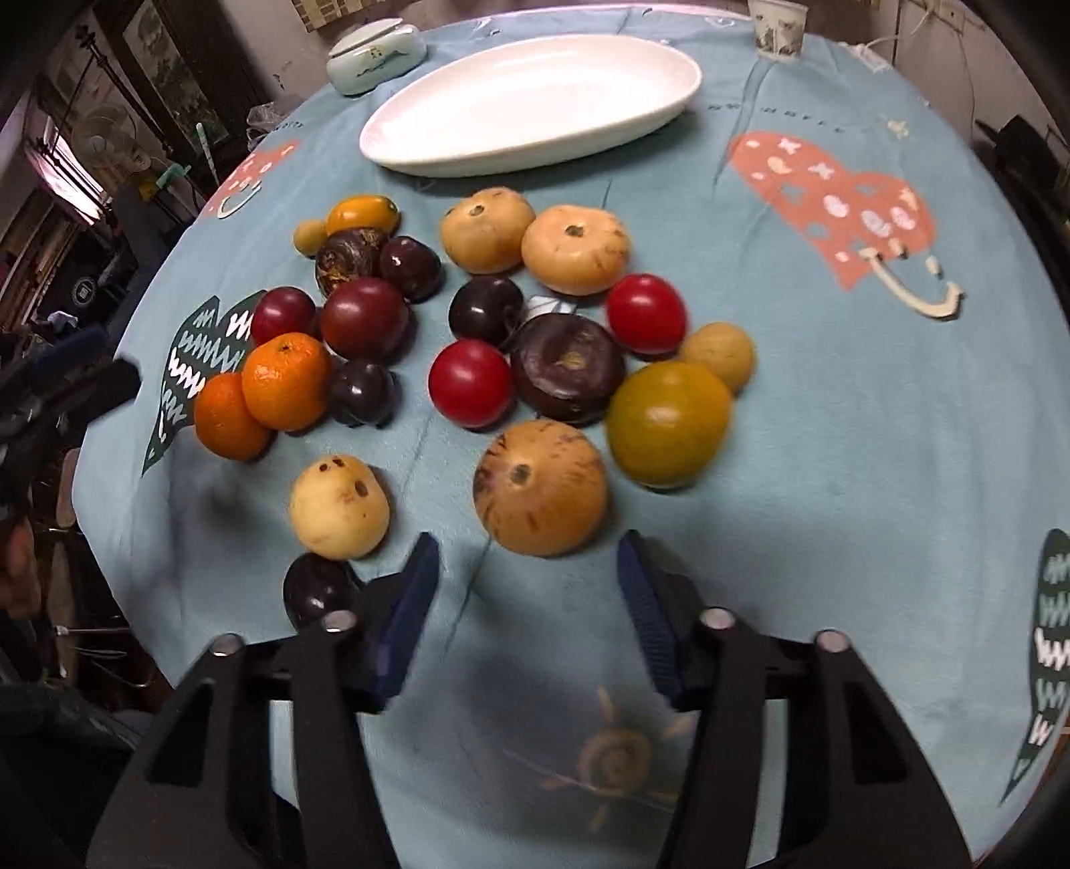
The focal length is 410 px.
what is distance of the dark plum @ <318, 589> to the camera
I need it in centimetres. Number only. 12.8
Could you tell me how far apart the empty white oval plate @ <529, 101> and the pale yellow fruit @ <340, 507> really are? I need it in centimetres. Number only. 31.5
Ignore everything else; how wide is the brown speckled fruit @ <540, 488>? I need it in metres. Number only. 0.040
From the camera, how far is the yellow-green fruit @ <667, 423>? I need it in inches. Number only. 4.4
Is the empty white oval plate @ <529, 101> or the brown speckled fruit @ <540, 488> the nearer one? brown speckled fruit
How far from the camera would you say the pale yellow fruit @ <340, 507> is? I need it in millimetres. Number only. 127
